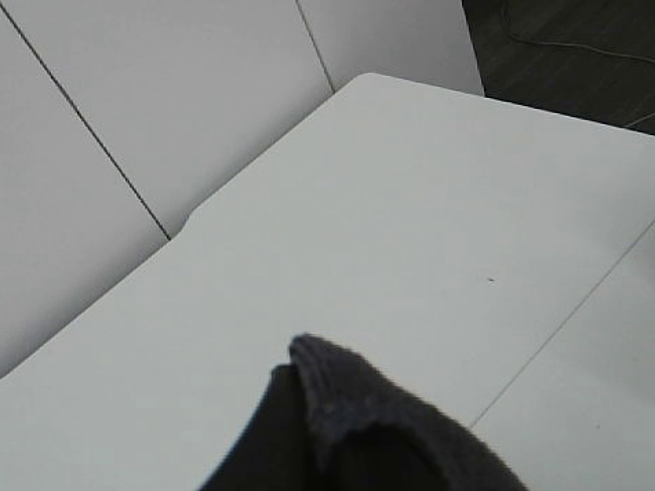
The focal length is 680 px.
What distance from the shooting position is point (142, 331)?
0.913m

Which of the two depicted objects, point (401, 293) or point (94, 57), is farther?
point (94, 57)

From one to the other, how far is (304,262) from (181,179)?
11.27 inches

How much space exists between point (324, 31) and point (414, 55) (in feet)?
0.776

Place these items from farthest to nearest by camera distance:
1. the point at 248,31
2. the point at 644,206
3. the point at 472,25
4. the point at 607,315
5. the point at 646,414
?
1. the point at 472,25
2. the point at 248,31
3. the point at 644,206
4. the point at 607,315
5. the point at 646,414

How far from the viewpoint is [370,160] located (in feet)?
3.264

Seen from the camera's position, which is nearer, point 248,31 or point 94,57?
point 94,57

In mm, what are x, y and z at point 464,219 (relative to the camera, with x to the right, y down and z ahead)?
(166, -31, 834)

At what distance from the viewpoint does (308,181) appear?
101.8cm

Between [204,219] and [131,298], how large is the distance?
16.5 centimetres

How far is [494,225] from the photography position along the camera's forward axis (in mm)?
808

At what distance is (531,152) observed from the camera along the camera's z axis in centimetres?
87.6

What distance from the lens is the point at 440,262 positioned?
0.799m

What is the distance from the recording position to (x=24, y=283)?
955 mm

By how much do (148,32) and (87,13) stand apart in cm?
8.8

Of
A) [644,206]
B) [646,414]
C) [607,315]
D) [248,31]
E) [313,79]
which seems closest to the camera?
[646,414]

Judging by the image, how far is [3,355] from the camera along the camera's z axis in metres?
0.977

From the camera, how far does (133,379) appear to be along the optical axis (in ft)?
2.796

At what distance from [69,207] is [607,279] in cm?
70.0

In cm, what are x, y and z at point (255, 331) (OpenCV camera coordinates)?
(-8.8, 10.6, 83.3)

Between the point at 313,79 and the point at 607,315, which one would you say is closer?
the point at 607,315

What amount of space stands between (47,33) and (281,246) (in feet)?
1.315

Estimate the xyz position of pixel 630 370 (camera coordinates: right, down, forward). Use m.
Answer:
(0.271, 0.111, 0.622)
